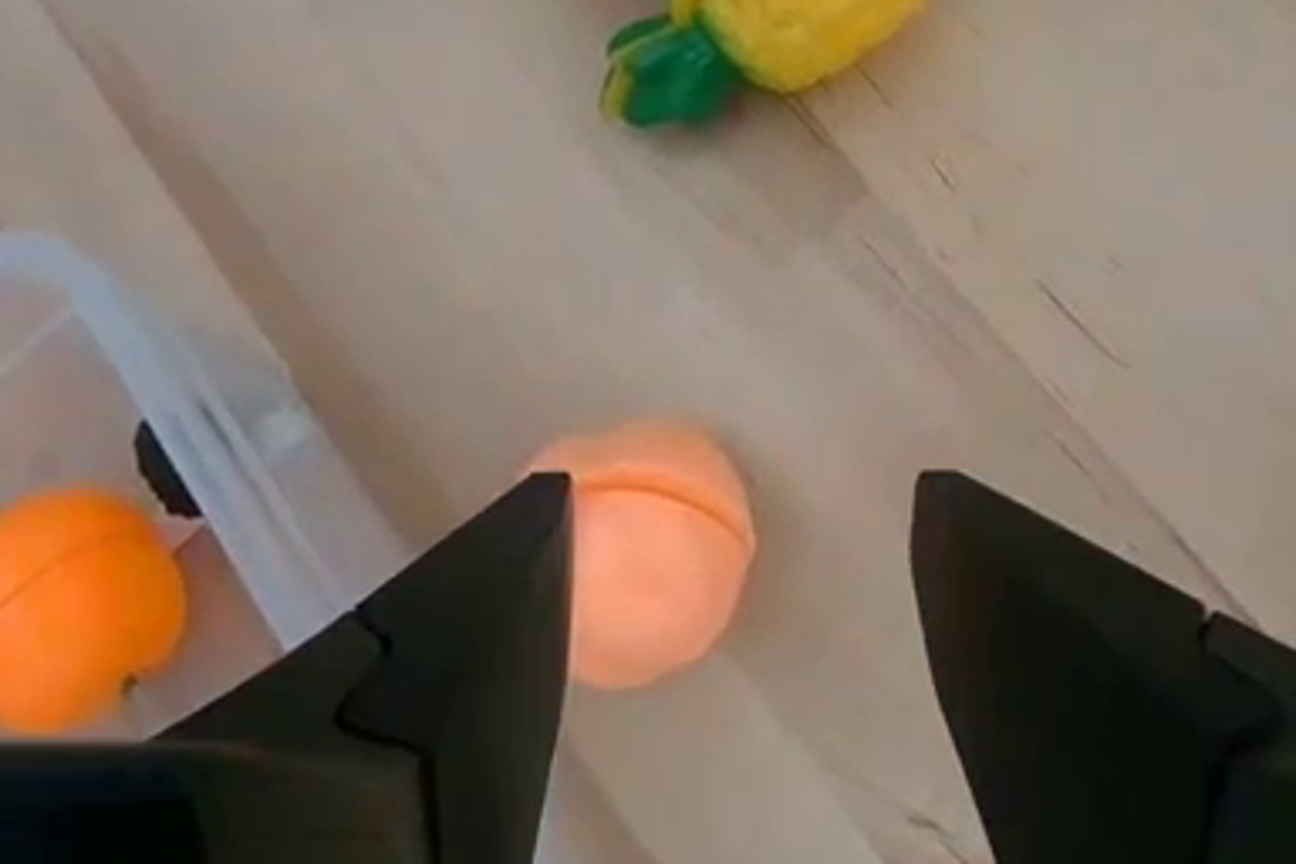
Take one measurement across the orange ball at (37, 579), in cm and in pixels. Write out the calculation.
Actual size ≈ 5.0 cm
Endpoints: (0, 511), (107, 706)
Size in pixels = √((107 − 0)² + (706 − 511)²) = 222 px
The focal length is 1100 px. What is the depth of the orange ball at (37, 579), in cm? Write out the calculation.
Distance from the camera = focal length × actual size / size in pixels = 1100 × 5.0 / 222 = 24.8 cm
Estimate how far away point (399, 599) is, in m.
0.075
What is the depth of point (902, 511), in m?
0.243
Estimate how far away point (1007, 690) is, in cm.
8.5
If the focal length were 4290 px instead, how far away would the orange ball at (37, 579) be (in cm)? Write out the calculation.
Distance from the camera = focal length × actual size / size in pixels = 4290 × 5.0 / 222 = 96.6 cm
